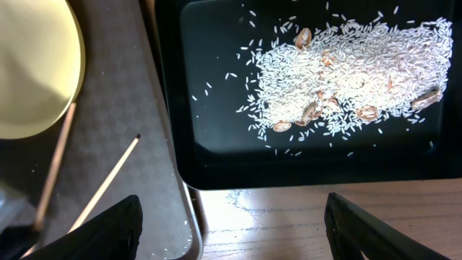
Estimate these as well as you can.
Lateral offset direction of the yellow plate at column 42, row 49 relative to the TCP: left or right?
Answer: Left.
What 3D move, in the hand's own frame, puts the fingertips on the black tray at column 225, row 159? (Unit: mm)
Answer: Left: 4 mm, down: 65 mm, forward: 147 mm.
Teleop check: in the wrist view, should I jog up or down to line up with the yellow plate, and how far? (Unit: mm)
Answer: Up: 46 mm.
